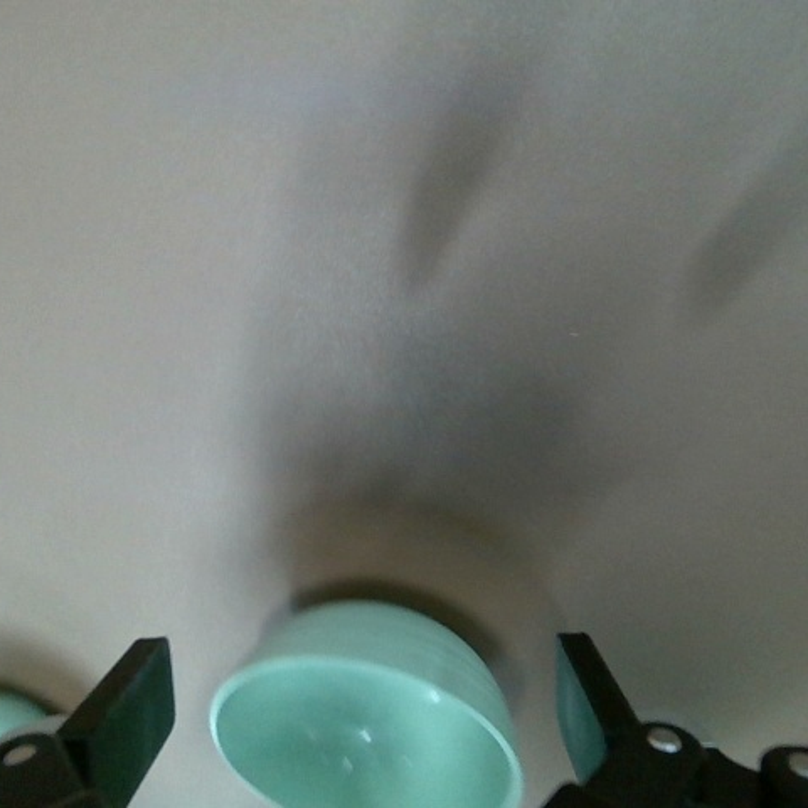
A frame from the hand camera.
In gripper-forward terms, how far away is the green bowl located at (362, 707) from the tips?
130 millimeters along the approach axis.
left or right to line up w/ the green bowl located at (362, 707)?
Left, judging by the image.
